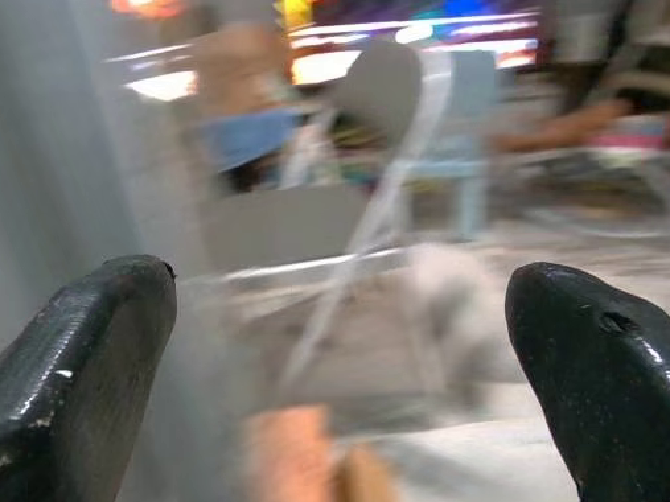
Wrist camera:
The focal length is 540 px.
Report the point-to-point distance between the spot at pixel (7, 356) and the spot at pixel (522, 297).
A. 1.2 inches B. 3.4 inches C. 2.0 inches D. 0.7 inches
B.
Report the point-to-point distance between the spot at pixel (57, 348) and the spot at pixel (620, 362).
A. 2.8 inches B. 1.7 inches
A.
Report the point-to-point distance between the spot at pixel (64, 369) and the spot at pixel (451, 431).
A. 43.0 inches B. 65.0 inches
A.
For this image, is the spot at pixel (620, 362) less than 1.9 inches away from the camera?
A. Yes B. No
B.
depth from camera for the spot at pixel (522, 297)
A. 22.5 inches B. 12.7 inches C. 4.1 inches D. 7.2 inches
C.
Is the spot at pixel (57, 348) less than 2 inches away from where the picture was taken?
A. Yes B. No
B.
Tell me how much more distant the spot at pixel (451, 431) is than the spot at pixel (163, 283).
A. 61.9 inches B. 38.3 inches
B.
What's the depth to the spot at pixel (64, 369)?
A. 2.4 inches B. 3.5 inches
A.
